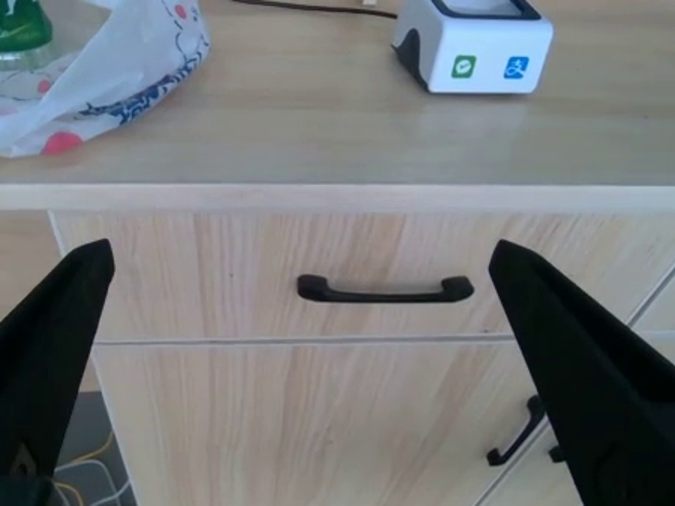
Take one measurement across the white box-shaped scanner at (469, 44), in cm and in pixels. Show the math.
True span ~ 12.9 cm
Endpoints: (393, 44), (549, 44)
Span in pixels = 549 - 393 = 156 px
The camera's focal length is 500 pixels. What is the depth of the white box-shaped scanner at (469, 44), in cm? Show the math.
Distance from the camera = focal length * true span / span in pixels = 500 * 12.9 / 156 = 41.3 cm
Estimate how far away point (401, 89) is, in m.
0.418
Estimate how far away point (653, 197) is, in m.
0.330
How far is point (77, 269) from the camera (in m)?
0.109
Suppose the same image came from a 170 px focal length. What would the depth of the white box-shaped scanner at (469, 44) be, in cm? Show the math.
Distance from the camera = focal length * true span / span in pixels = 170 * 12.9 / 156 = 14.1 cm
